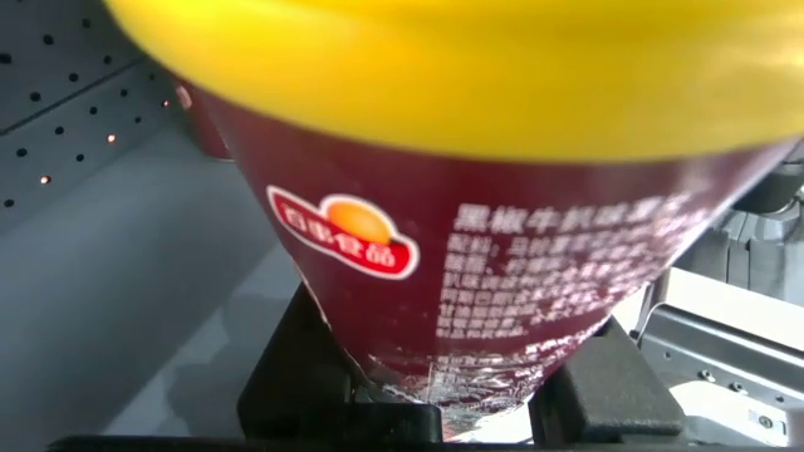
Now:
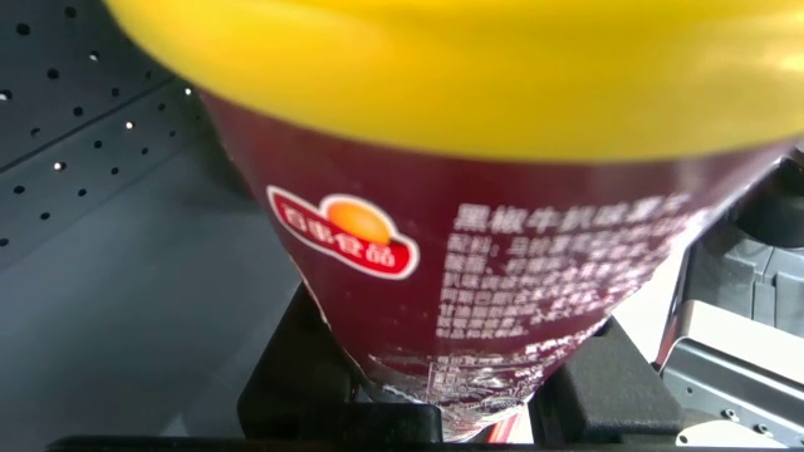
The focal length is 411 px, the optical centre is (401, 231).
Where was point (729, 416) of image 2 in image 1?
[705, 376]
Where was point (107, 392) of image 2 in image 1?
[75, 371]
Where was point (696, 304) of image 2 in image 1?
[673, 271]
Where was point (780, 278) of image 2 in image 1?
[754, 242]
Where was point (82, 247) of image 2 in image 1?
[49, 234]
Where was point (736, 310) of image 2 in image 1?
[712, 274]
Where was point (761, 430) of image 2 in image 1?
[736, 388]
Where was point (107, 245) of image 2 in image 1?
[74, 231]
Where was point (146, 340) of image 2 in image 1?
[114, 320]
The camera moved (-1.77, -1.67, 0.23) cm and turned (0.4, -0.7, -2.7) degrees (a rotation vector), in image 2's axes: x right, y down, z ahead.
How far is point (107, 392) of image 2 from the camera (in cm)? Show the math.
Match in image 1: (75, 371)
Lens distortion: small
Without the rotation = (75, 371) rotated by (-0.4, 0.7, 2.7) degrees = (76, 358)
Shift in y = 358 - 392 = -34 px
Pixels from centre = 358 - 231 = 127 px
Depth = (focal length * move down - pixels from centre * move ahead) / shift = (411 * (-1.67) - 127 * 0.23) / (-34) = (-686.37 - 29.21) / (-34) = -715.58 / (-34) = 21.0 cm
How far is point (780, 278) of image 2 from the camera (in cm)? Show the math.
Match in image 1: (754, 242)
Lens distortion: small
Without the rotation = (754, 242) rotated by (-0.4, 0.7, 2.7) degrees = (762, 262)
Shift in x = 762 - 780 = -18 px
Pixels from centre = 762 - 401 = 361 px
Depth = (focal length * move right - pixels from centre * move ahead) / shift = (411 * (-1.77) - 361 * 0.23) / (-18) = (-727.47 - 83.03) / (-18) = -810.5 / (-18) = 45.0 cm
